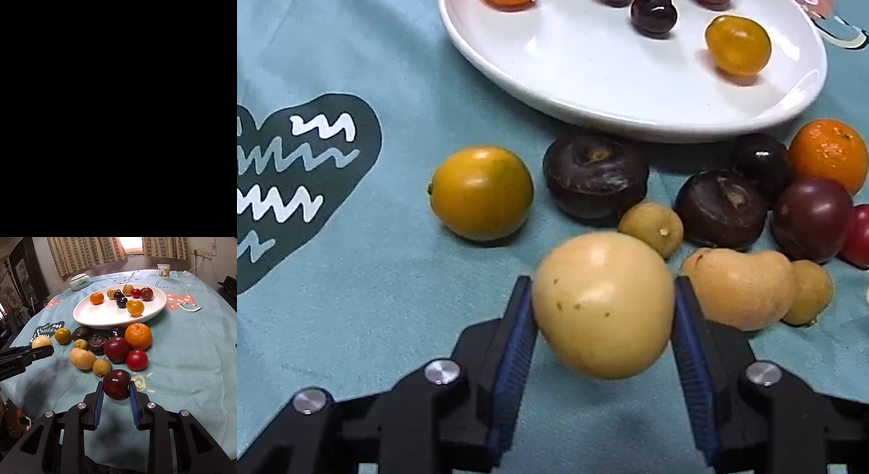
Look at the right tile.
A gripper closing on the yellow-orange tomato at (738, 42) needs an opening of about 43 millimetres.
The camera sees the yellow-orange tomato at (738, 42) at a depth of 254 millimetres.
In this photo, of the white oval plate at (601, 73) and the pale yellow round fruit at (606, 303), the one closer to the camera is the pale yellow round fruit.
